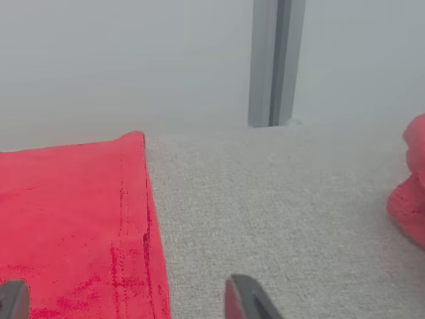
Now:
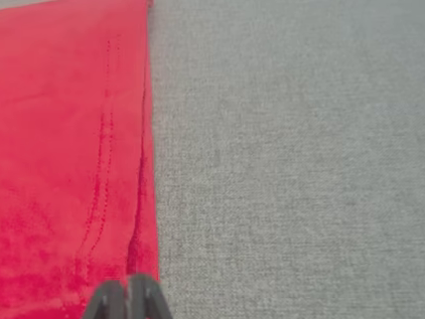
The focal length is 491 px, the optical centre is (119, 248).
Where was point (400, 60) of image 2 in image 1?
[274, 225]
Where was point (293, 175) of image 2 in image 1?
[199, 305]
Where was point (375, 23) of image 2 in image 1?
[256, 200]
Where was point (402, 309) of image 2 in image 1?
out of view
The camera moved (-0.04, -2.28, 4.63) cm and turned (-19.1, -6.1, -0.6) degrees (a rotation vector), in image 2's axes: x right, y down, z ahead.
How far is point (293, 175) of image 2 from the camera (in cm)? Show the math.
Match in image 1: (199, 305)
Lens distortion: small
Without the rotation = (199, 305) rotated by (19.1, 6.1, 0.6) degrees = (256, 140)
Disparity in x = 256 - 293 = -37 px
Pixels from centre = 256 - 119 = 137 px
Depth = (focal length * move right - pixels from centre * move ahead) / disparity = (491 * (-0.04) - 137 * 4.63) / (-37) = (-19.64 - 634.31) / (-37) = -653.95 / (-37) = 17.7 cm
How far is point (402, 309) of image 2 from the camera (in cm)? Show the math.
Match in image 1: out of view, so can't triangulate
Depth ~ 14.5 cm
